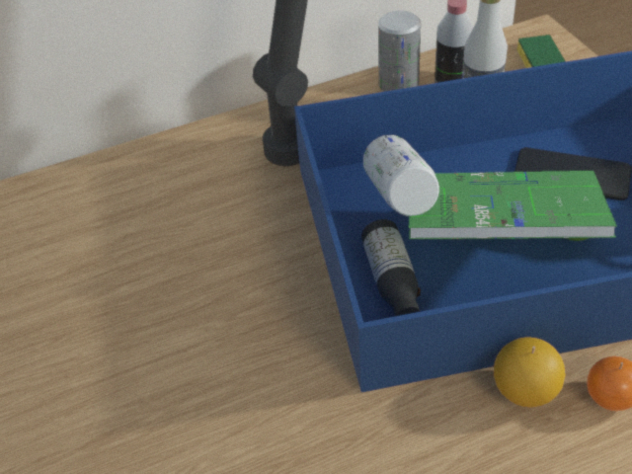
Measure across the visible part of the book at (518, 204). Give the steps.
True span ≈ 20.7 cm
Edge pixels: (432, 205), (606, 204)
Span in the image = √((606 - 432)² + (205 - 204)²) = 174 px
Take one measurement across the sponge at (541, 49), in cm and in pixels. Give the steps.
True span ≈ 6.0 cm
Edge pixels: (520, 53), (557, 47)
Span in the image = √((557 - 520)² + (53 - 47)²) = 37 px
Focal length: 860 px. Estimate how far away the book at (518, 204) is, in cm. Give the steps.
Depth = focal length · true span / span in the image = 860 · 20.7 / 174 = 102.3 cm
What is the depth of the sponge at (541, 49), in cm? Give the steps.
Depth = focal length · true span / span in the image = 860 · 6.0 / 37 = 139.5 cm
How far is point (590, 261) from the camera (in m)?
1.119
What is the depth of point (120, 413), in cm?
100.3
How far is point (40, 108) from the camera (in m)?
1.388
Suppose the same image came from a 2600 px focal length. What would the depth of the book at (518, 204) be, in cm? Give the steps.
Depth = focal length · true span / span in the image = 2600 · 20.7 / 174 = 309.3 cm
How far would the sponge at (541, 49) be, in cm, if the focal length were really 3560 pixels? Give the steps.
Depth = focal length · true span / span in the image = 3560 · 6.0 / 37 = 577.3 cm
